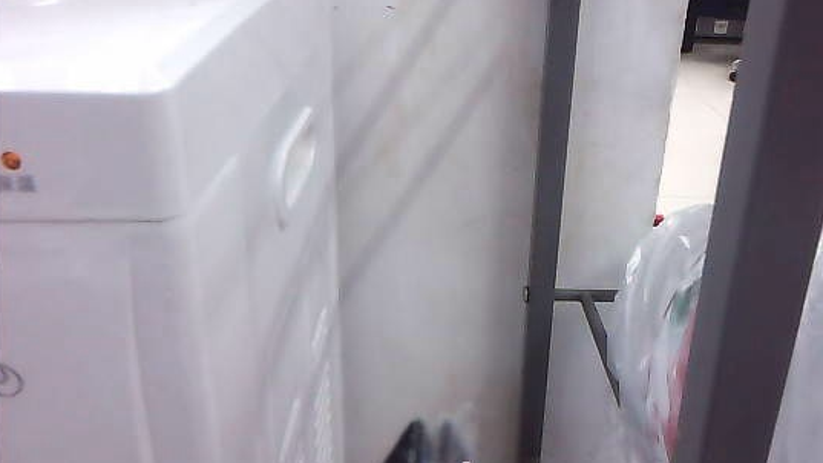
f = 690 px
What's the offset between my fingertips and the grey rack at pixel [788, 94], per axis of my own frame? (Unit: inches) right by 2.8 inches / up by 0.5 inches / forward by 2.9 inches
